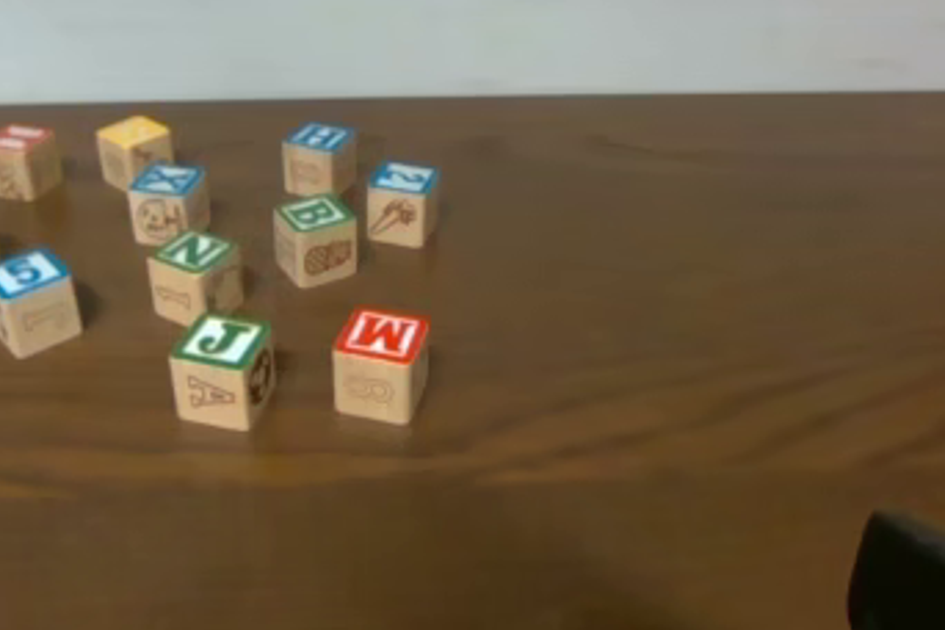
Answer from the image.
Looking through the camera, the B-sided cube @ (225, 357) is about 327 millimeters away.
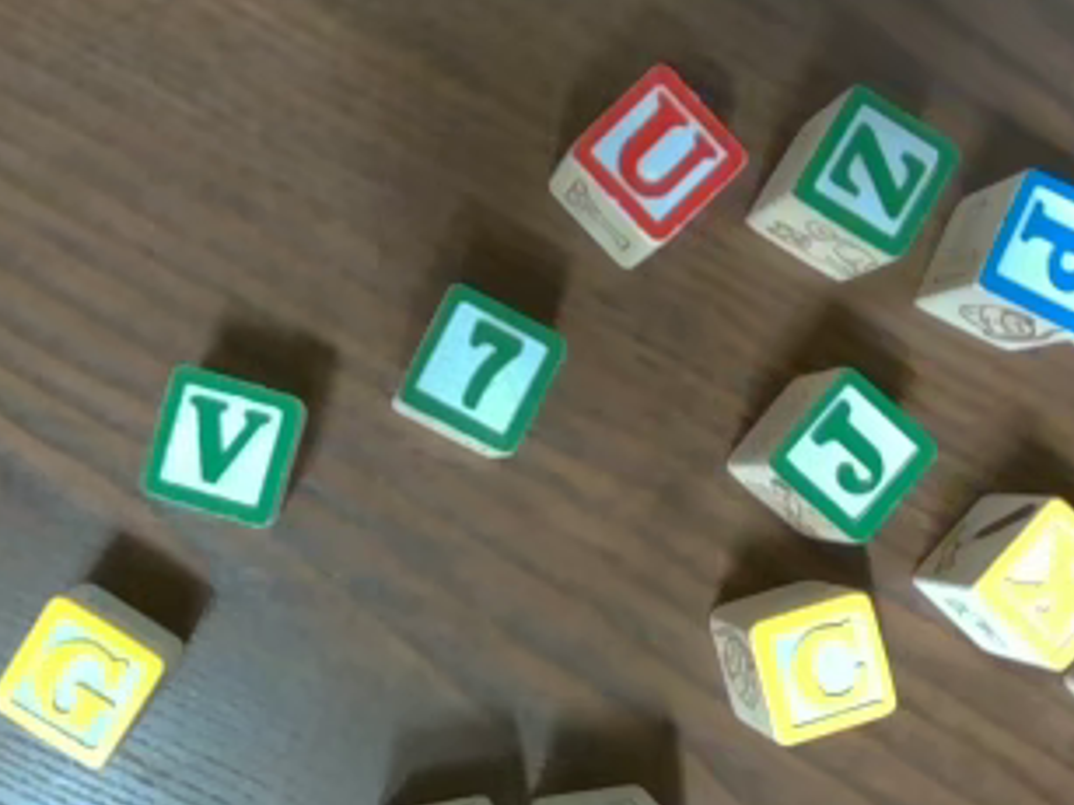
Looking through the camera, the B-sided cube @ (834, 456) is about 259 millimeters away.
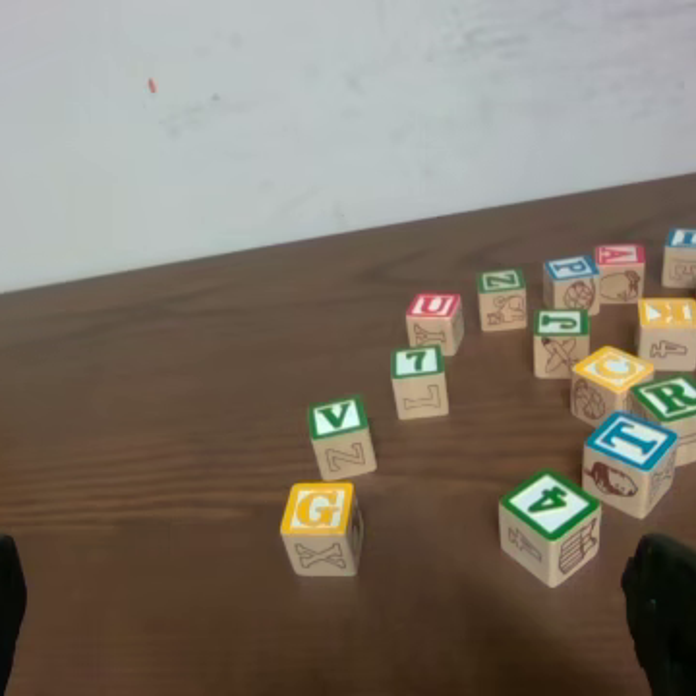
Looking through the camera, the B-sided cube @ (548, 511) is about 256 millimeters away.
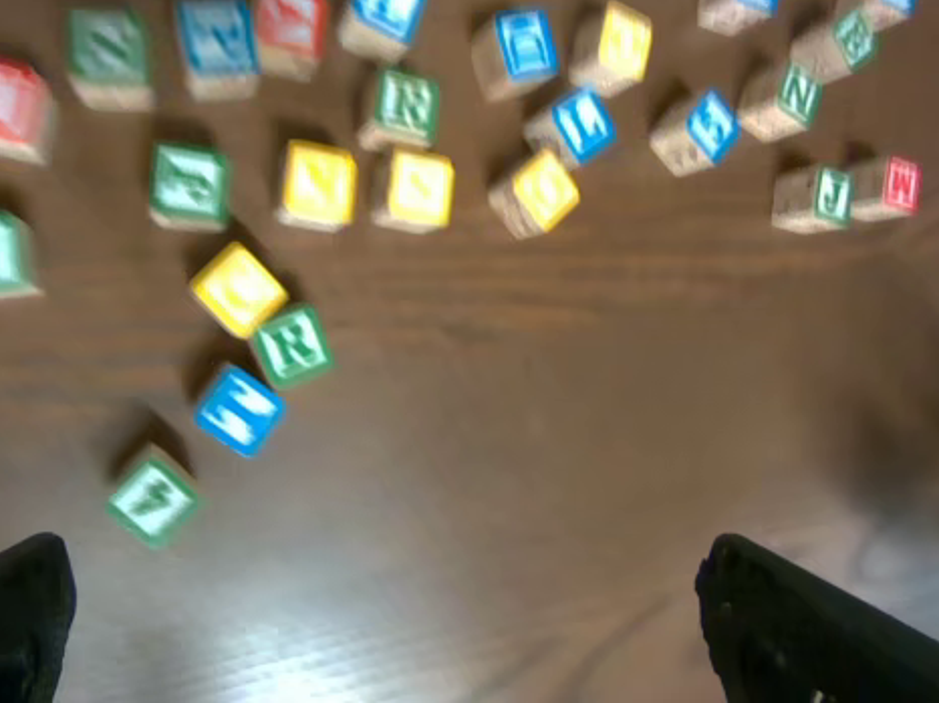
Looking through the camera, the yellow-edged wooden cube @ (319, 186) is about 300 millimeters away.
